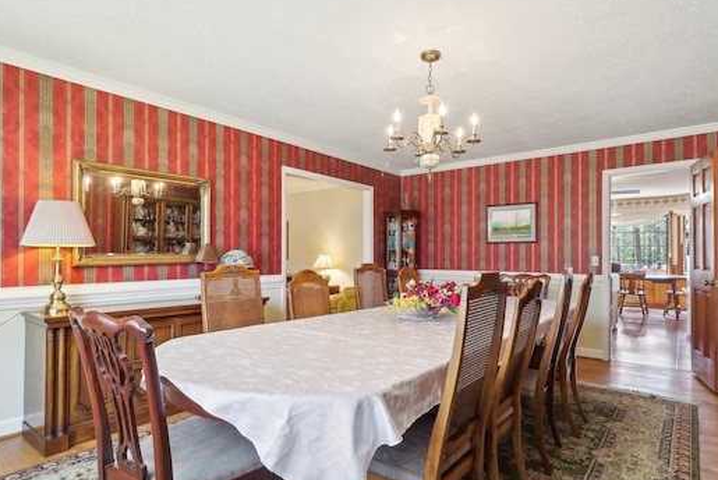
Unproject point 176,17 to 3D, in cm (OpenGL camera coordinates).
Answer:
(-94, 115, -229)

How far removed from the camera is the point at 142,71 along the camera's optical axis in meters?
2.96

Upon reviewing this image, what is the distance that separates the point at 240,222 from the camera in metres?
3.96

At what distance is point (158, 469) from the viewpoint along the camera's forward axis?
1139mm

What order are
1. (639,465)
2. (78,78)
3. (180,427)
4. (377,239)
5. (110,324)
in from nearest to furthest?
(110,324) → (180,427) → (639,465) → (78,78) → (377,239)

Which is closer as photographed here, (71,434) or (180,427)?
(180,427)

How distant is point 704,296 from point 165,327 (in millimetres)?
4284

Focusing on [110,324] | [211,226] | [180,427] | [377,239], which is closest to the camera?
[110,324]

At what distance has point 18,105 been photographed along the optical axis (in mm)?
2748

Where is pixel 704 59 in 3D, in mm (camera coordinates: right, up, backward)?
(2140, 1114, -2620)

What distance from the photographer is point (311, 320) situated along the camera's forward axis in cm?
254

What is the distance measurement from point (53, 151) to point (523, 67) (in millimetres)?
3101

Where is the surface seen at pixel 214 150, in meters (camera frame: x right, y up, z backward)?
(-1.26, 0.78, -3.80)

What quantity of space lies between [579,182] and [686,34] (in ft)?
8.11

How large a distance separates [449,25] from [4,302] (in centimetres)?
302

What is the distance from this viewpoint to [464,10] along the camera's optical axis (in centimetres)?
214

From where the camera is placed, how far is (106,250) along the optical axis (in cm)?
310

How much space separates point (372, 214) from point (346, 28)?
11.0 ft

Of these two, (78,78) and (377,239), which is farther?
(377,239)

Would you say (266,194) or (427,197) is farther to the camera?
(427,197)

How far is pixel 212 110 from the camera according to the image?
3.73 m

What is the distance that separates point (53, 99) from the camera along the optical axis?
9.49 ft

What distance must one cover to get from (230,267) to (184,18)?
136 cm
